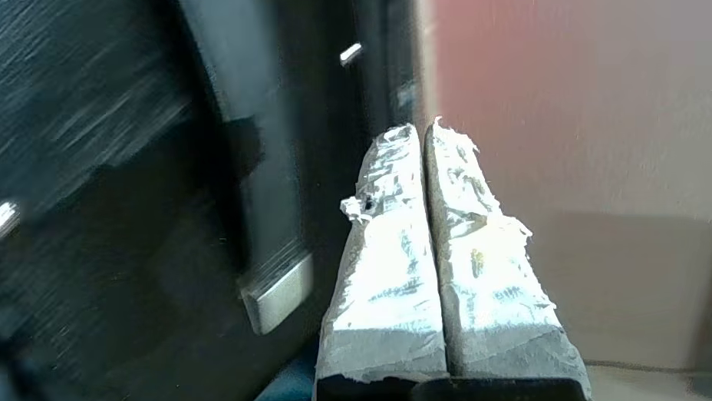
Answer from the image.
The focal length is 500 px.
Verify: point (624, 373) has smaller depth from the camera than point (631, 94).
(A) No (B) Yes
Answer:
(A) No
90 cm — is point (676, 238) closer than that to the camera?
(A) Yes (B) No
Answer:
(A) Yes
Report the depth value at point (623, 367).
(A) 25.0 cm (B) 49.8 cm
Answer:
(B) 49.8 cm
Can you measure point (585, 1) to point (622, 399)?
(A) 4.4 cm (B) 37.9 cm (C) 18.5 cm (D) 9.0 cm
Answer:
(B) 37.9 cm
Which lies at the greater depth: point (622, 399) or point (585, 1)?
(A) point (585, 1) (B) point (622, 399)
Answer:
(B) point (622, 399)
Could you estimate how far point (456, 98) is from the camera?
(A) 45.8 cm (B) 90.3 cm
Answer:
(A) 45.8 cm
